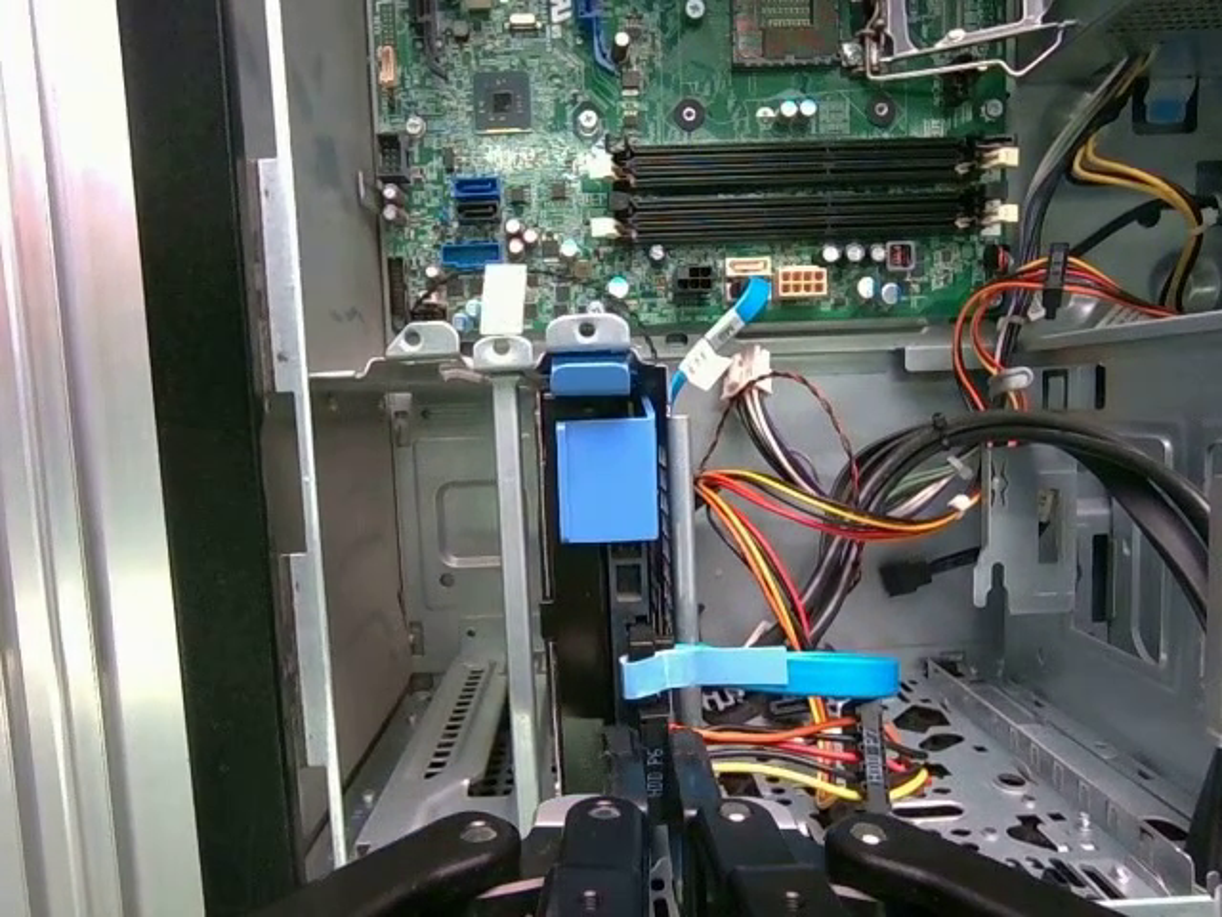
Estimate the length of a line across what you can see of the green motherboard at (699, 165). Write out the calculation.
Real size ≈ 19.9 cm
Edge pixels: (379, 165), (905, 165)
Size in pixels = 905 - 379 = 526 px
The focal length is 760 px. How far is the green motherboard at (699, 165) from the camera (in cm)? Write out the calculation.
Depth = focal length × real size / size in pixels = 760 × 19.9 / 526 = 28.8 cm
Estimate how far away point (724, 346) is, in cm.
30.2
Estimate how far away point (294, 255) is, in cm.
14.5
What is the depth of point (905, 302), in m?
0.296
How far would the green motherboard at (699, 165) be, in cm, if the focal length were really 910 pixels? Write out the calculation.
Depth = focal length × real size / size in pixels = 910 × 19.9 / 526 = 34.4 cm
